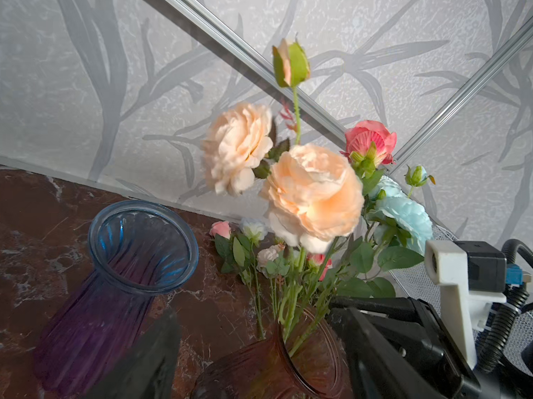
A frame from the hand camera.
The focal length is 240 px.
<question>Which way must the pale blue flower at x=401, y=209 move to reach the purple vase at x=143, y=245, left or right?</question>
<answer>left</answer>
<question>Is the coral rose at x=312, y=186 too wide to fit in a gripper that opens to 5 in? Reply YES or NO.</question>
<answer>NO</answer>
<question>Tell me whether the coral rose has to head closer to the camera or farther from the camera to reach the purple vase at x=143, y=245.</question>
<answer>farther</answer>
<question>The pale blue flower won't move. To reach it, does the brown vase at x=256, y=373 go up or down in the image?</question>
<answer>up</answer>
